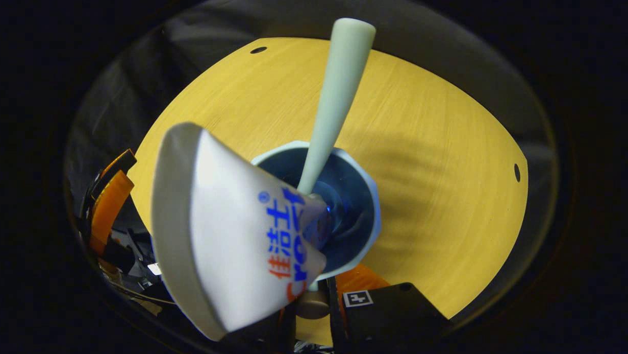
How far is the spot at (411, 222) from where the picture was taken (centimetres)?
Approximately 19.0 cm.
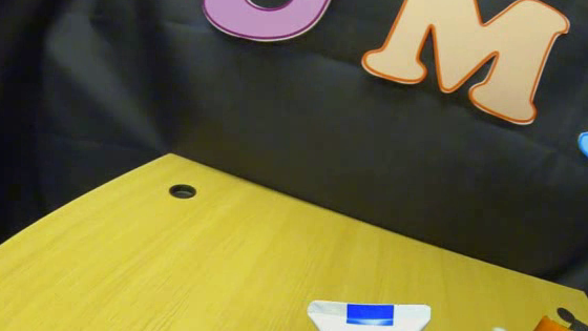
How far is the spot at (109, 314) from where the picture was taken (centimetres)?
Approximately 33.8 cm.
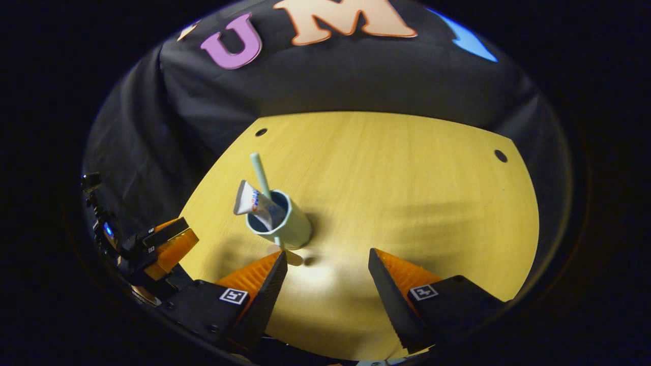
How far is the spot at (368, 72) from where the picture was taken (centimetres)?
Approximately 37.5 cm.
